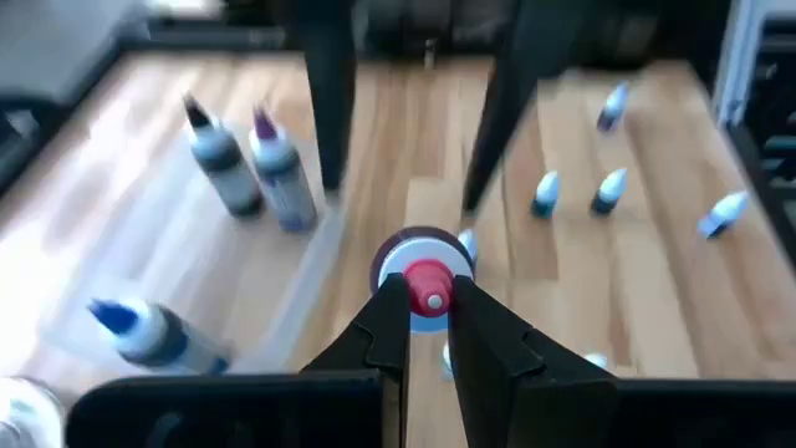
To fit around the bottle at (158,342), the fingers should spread 3.4 centimeters.
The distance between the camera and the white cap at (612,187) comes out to 34.3 centimeters.
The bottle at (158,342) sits 22.7 centimeters from the camera.
